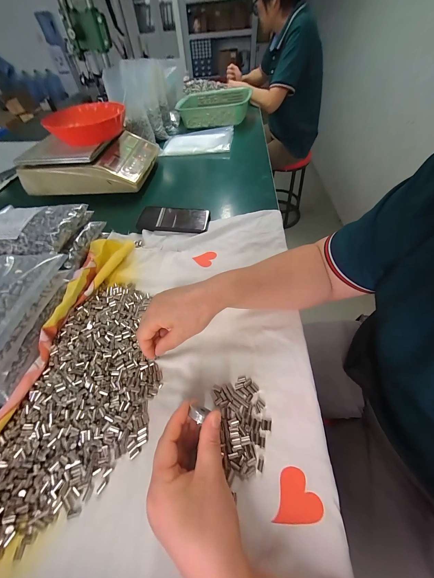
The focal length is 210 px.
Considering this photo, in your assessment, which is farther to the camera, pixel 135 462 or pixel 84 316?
pixel 84 316

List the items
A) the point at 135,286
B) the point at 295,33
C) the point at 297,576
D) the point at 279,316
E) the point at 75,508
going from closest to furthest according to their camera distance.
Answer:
the point at 297,576 → the point at 75,508 → the point at 279,316 → the point at 135,286 → the point at 295,33

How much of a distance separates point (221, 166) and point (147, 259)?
0.518 meters

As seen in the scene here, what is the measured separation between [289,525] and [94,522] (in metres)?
0.188

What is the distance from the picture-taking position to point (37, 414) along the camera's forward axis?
25.0cm

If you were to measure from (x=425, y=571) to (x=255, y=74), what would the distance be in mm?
1730

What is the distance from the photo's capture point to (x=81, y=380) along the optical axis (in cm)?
27.3

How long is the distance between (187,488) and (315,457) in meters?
0.143

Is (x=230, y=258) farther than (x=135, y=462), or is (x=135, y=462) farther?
(x=230, y=258)

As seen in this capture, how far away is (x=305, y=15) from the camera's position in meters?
0.849

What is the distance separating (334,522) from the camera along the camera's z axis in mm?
202

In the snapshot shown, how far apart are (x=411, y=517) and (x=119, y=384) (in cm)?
41.8

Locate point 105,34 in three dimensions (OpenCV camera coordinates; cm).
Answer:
(-49.6, -113.1, 93.2)

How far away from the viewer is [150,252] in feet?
1.413

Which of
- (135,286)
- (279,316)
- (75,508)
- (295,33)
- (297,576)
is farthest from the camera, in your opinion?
(295,33)

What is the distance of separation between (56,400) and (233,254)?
348 mm

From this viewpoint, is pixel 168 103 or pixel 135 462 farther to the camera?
pixel 168 103

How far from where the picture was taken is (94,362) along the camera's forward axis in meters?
0.288

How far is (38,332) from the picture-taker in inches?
12.02

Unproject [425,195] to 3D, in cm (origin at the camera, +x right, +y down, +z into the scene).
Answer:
(17.9, -8.1, 18.5)

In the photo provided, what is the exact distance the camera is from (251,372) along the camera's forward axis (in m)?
0.288

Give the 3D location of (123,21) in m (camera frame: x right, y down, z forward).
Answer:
(-0.501, -1.440, 1.127)

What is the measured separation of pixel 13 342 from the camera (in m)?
0.275
